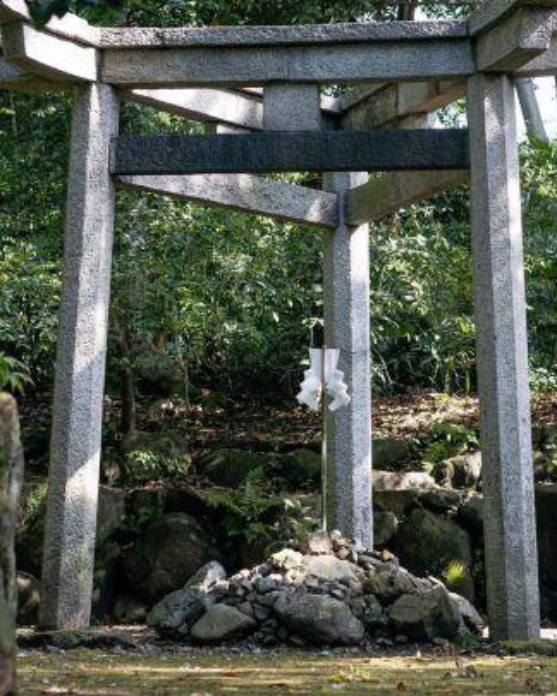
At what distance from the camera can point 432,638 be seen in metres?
7.62

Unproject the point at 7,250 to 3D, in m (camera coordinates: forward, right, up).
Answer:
(10.65, -2.16, 0.78)

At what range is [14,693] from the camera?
159 inches

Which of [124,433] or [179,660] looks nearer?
[179,660]

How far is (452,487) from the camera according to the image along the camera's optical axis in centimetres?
1064

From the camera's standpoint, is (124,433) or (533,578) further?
(124,433)

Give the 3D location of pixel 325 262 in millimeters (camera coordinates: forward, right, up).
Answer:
(9284, 329, 598)

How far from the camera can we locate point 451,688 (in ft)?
17.4

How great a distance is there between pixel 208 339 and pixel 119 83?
193 inches

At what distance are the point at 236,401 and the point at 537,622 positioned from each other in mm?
6117

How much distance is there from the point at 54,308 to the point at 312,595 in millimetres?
3763

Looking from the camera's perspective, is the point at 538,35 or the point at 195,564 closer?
the point at 538,35

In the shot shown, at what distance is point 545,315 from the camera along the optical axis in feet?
42.6

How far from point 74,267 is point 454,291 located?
4.30 m

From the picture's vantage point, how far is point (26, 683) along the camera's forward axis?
17.3 feet

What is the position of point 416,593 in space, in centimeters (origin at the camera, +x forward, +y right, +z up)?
(781, 80, -142)

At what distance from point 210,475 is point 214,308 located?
4.70 ft

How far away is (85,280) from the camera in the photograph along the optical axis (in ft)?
25.7

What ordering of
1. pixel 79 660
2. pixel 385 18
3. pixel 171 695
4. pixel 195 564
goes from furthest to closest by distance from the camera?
pixel 385 18 → pixel 195 564 → pixel 79 660 → pixel 171 695

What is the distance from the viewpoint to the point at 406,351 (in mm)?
13264

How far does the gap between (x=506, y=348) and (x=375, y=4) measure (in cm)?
590

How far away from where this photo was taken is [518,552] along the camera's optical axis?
7313 millimetres

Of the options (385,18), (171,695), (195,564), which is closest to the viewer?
(171,695)
